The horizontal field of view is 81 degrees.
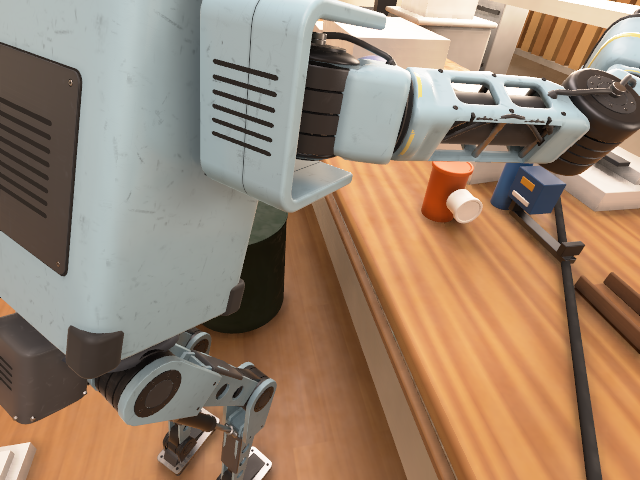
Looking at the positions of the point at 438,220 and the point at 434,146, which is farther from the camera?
the point at 438,220

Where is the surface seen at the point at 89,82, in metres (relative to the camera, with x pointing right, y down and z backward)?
(-0.193, -0.132, -0.311)

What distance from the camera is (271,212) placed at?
143.7 centimetres

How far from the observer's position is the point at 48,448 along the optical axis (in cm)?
117.1

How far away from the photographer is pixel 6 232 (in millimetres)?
414

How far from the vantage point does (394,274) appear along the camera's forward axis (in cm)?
76.0

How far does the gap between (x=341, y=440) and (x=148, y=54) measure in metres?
1.277

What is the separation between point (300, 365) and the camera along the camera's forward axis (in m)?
1.464

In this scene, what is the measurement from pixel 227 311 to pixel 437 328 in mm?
364

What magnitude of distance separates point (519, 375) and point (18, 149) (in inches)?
28.72

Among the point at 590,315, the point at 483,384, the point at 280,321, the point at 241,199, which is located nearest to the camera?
the point at 241,199

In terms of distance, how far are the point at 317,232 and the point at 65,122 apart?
1.830 m

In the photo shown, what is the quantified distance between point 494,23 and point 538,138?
3.147 m

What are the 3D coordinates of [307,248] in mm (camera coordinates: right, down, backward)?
(-68, 46, -2029)

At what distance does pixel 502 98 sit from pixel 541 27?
4179mm

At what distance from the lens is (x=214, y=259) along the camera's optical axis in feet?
1.595

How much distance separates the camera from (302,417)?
1.304 metres

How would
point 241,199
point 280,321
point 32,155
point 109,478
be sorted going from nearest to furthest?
point 32,155
point 241,199
point 109,478
point 280,321

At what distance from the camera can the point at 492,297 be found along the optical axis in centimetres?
72.8

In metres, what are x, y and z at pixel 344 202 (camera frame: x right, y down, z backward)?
(0.064, -0.098, -0.967)

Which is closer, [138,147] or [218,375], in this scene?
[138,147]

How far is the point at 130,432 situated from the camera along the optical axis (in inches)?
48.25

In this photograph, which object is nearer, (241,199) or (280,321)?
(241,199)
